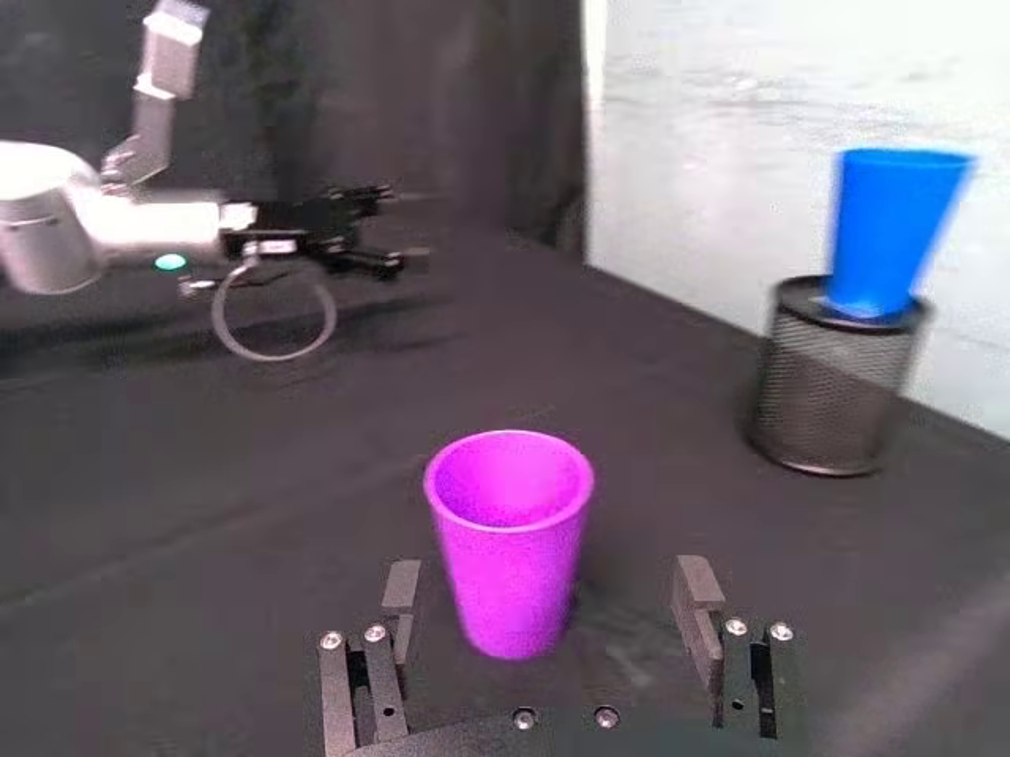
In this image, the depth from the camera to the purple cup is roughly 21.2 cm.
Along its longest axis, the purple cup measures 9.5 cm.
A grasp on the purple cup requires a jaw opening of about 5.6 cm.
